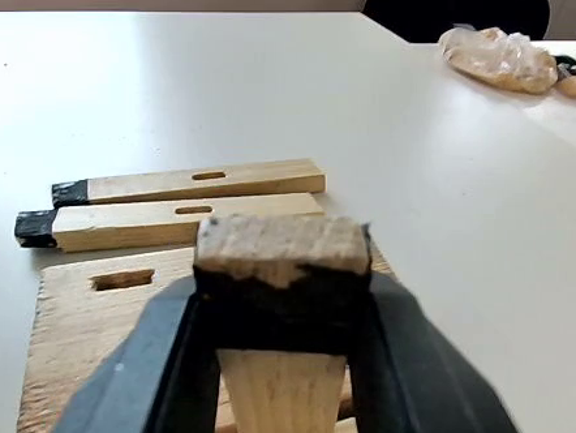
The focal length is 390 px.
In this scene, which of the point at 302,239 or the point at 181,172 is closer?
the point at 302,239

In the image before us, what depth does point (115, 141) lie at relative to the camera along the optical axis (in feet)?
1.41

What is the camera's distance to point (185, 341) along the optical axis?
66 mm

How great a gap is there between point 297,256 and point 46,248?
29.7cm

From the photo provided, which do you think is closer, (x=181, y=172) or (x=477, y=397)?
(x=477, y=397)

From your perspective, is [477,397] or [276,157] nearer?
[477,397]

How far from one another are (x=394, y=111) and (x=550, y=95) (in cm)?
29.0

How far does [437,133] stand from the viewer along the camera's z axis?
0.51 metres

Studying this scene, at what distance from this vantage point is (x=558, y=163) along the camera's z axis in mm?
475

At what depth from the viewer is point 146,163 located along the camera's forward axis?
40.3cm

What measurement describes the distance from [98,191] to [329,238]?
1.015ft

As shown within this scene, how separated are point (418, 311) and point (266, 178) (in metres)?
0.30

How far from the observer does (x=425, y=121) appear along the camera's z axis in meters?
0.54

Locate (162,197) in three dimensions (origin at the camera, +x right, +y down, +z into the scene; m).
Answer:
(-0.108, -0.016, 0.343)

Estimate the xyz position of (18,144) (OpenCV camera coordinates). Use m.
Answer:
(-0.270, -0.072, 0.412)

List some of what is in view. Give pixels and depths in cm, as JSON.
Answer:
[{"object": "crossbar", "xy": [280, 406], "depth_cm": 9.4}]

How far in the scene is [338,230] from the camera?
7.6 centimetres

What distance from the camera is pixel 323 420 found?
0.10 meters
